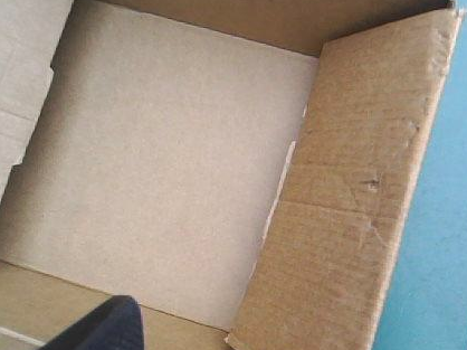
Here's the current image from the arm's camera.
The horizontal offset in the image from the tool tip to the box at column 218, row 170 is 2.1in to the left.
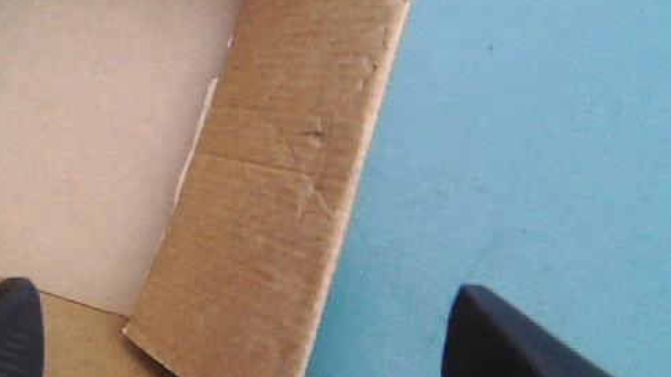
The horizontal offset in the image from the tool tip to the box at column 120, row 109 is 2.3in to the left.
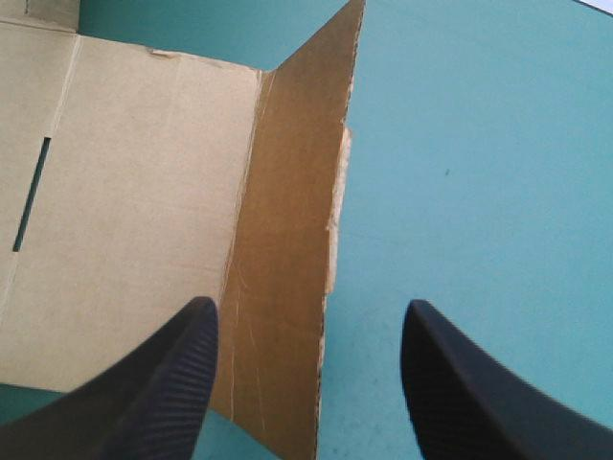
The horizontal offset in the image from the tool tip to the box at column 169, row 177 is 2.9in to the left.
